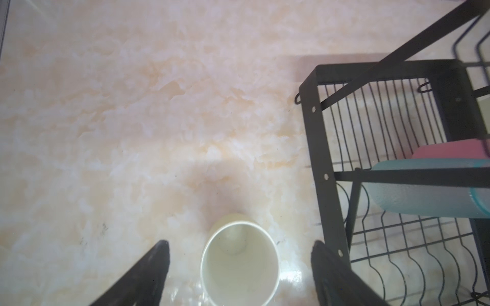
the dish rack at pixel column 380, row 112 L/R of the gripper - right
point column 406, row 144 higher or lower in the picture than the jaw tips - higher
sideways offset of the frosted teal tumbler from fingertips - 23.5 cm to the right
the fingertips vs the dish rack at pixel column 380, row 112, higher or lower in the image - lower
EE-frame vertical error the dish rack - 0.5 cm up
